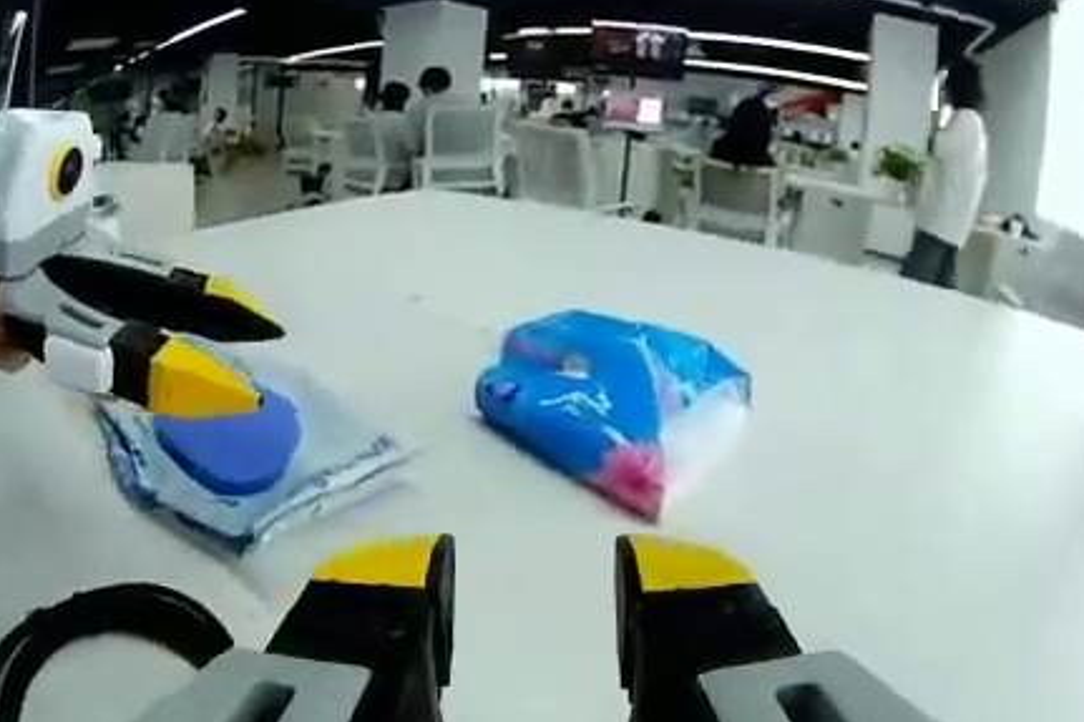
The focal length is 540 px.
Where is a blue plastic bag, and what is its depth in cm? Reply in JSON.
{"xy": [630, 406], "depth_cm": 26.3}
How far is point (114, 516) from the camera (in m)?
0.196
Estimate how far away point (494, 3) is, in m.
4.820
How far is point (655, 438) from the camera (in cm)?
24.3
